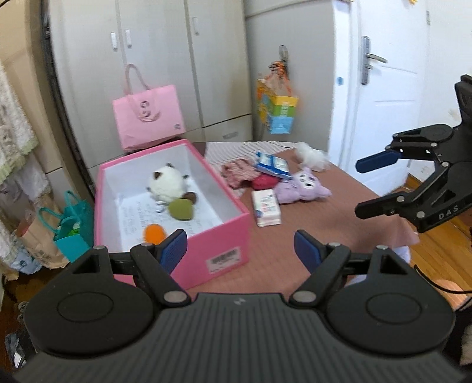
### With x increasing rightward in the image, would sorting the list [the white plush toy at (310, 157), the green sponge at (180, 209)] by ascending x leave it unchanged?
no

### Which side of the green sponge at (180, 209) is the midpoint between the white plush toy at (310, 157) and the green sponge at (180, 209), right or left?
right

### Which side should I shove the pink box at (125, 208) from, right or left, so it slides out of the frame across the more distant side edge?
left

